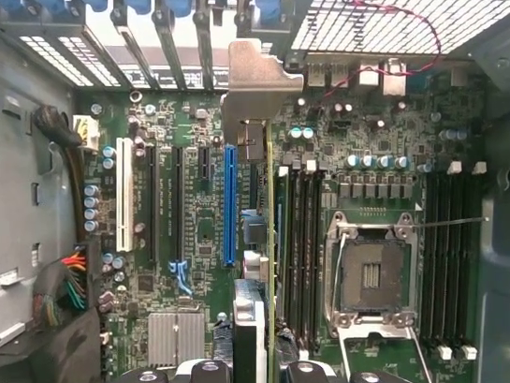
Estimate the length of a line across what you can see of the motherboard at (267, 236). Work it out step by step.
Physical span ≈ 30.8 cm
Edge pixels: (99, 235), (478, 239)
Apparent span = √((478 - 99)² + (239 - 235)²) = 379 px
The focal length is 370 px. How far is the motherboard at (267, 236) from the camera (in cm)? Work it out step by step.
Distance = focal length · physical span / apparent span = 370 · 30.8 / 379 = 30.1 cm
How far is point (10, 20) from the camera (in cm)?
17.8
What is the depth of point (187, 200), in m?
0.293
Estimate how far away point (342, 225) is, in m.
0.295
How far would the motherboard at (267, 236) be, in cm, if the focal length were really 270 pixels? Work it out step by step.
Distance = focal length · physical span / apparent span = 270 · 30.8 / 379 = 21.9 cm
